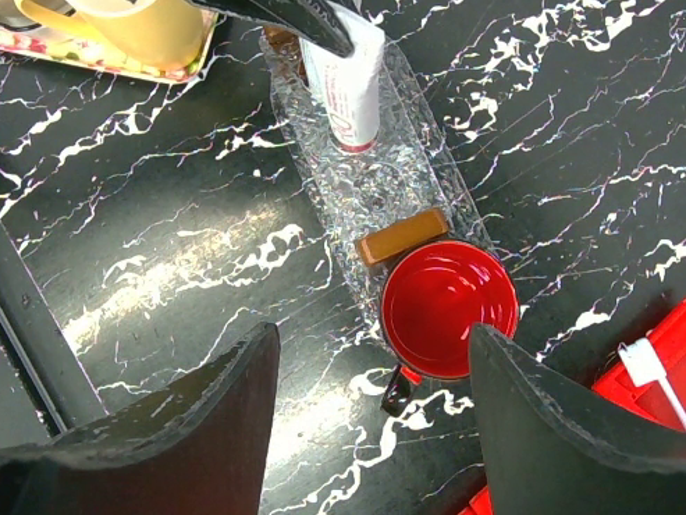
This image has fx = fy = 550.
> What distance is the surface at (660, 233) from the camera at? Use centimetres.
42.0cm.
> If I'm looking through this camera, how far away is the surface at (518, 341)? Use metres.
0.416m.
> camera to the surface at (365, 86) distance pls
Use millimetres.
277mm.
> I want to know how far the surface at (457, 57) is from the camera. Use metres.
0.451m.
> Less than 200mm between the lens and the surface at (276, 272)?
No.
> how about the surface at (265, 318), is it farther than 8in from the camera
Yes.
